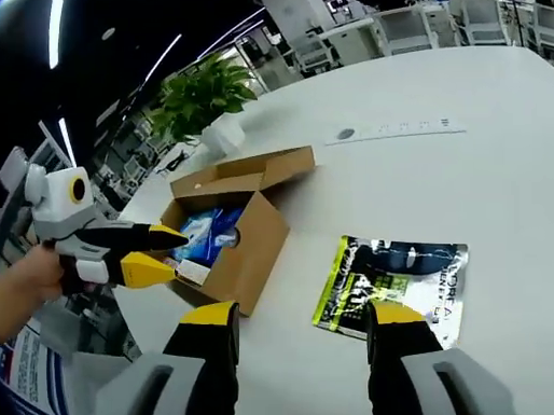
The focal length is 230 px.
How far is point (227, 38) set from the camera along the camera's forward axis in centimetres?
467.0

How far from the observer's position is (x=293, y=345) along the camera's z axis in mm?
231

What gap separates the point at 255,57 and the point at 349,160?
6.032m

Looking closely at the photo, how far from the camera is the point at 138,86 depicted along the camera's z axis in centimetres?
468.3

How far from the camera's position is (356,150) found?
0.400 metres

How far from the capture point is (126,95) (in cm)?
462.4

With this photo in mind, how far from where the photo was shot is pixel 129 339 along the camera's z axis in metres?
1.507

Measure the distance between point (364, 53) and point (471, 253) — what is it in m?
3.110

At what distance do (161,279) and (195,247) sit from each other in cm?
22.5

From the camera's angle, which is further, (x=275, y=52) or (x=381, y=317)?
(x=275, y=52)

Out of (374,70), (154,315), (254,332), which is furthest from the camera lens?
(374,70)

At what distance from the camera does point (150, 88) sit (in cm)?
507.8

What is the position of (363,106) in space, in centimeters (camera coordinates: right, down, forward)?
(21.3, -25.6, 50.0)

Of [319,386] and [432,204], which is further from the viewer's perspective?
[432,204]

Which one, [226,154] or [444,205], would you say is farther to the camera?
[226,154]

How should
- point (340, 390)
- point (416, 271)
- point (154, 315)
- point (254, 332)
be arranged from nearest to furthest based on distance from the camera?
1. point (340, 390)
2. point (416, 271)
3. point (254, 332)
4. point (154, 315)

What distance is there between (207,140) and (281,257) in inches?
21.69

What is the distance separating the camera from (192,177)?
0.546 m

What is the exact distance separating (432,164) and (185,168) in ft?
3.203

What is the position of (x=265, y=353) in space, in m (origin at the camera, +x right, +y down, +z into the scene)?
(-0.019, 0.181, 0.241)

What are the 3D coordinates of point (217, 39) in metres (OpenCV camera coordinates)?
(-1.723, -4.392, 4.645)

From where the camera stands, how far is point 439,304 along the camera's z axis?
0.551 feet

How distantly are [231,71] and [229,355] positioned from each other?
0.758 m
